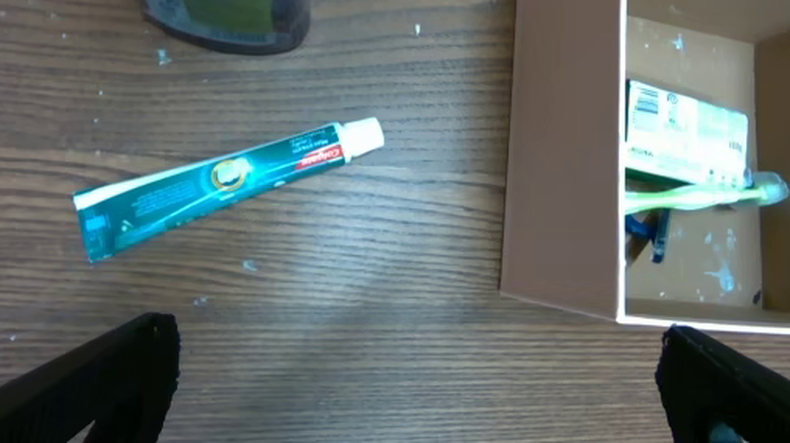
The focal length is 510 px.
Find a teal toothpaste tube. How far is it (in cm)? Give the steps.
Position in the image: (136, 209)
Edges: (81, 228), (381, 146)
Size in pixels = sqrt((381 - 81)^2 + (228 - 146)^2) = 311 px
Physical size ≈ 14.5 cm
Depth = focal length * physical size / size in pixels = 510 * 14.5 / 311 = 23.8 cm
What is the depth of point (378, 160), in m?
0.28
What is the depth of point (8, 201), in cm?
22.8
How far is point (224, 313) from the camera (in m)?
0.24
